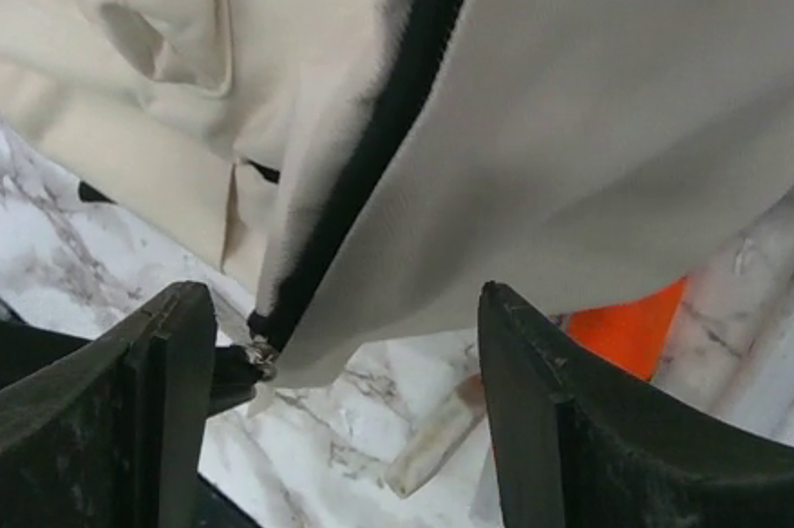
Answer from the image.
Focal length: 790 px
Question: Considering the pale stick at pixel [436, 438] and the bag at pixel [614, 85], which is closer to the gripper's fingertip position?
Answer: the bag

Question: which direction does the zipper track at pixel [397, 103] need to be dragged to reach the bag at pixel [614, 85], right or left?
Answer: right

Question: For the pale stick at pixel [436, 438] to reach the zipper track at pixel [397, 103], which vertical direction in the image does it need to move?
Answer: up

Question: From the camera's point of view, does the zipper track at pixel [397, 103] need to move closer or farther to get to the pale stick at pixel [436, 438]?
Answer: farther

